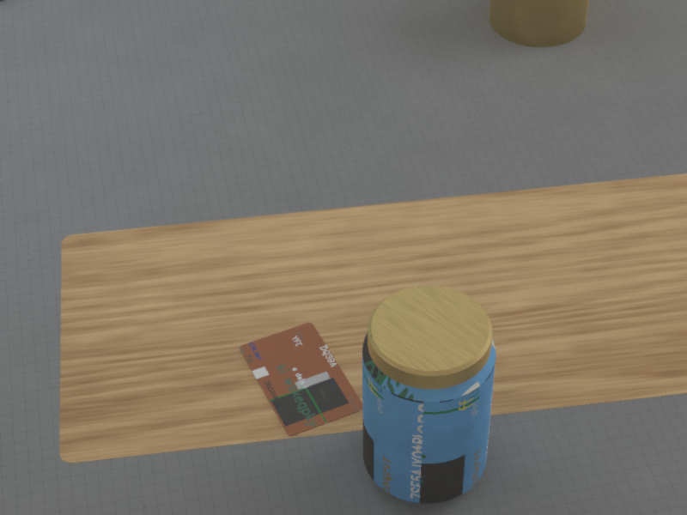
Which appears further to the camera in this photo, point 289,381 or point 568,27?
point 568,27

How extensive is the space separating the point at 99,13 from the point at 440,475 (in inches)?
23.58

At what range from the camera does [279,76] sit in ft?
3.89

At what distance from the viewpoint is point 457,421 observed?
81.4 cm

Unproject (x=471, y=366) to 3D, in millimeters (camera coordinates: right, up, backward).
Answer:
(71, -61, -794)

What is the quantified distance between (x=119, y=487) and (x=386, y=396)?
0.617 ft

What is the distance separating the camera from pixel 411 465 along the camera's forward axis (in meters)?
0.84

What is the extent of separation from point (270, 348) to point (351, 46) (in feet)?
1.16

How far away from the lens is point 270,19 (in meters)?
1.25

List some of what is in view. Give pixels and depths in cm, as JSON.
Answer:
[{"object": "jar", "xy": [427, 393], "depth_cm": 79.8}]

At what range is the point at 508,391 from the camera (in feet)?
3.06

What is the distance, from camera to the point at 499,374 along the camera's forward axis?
94.5 cm

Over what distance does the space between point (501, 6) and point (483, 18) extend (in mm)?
40

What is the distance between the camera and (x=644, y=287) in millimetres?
1002

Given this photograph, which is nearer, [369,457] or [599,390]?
[369,457]

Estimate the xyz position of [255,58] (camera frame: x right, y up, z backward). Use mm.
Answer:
(-74, 167, -1203)

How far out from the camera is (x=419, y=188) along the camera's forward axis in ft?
3.55
